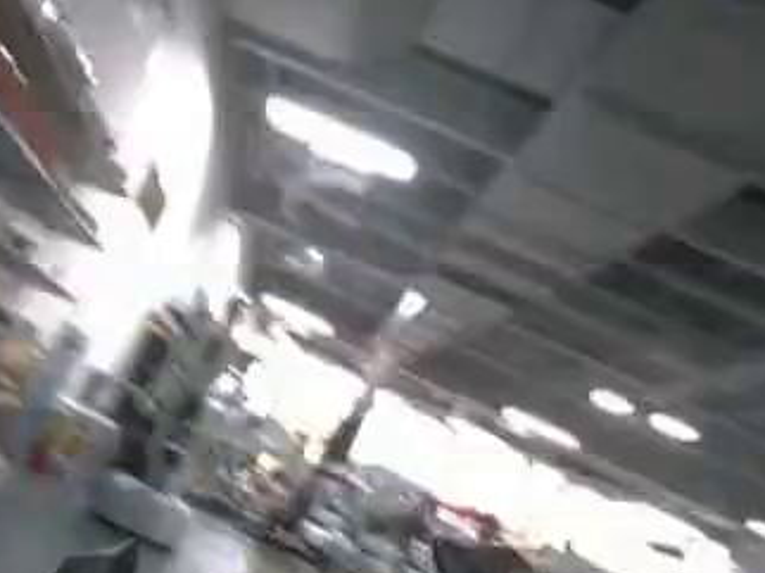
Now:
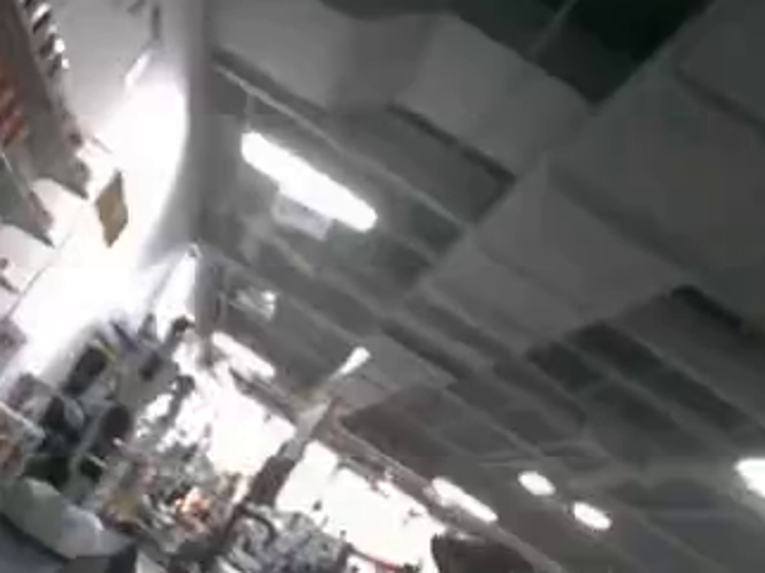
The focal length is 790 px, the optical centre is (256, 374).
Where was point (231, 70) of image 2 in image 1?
[249, 40]
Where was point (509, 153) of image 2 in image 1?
[541, 79]
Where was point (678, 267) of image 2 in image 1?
[734, 168]
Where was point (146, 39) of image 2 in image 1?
[160, 27]
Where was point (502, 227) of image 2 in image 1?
[543, 154]
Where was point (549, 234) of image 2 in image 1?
[594, 154]
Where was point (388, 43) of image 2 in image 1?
out of view
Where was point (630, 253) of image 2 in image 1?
[681, 161]
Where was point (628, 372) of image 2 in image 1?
[694, 279]
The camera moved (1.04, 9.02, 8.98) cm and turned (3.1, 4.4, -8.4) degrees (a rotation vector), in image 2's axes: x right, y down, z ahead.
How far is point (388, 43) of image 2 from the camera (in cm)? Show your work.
Match in image 1: out of view, so can't triangulate
Estimated depth: about 486.1 cm
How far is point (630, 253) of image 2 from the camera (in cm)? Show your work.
Match in image 1: (681, 161)
Lens distortion: small
Corrected for the turn = (681, 161) rotated by (-3.1, -4.4, 8.4) degrees = (624, 270)
Shift in y = 270 - 253 = 17 px
Pixels from centre = 270 - 374 = -104 px
Depth = (focal length * move down - pixels from centre * move ahead) / shift = (790 * 9.02 - (-104) * 8.98) / 17 = (7125.8 - (-933.92)) / 17 = 8059.72 / 17 = 474.1 cm
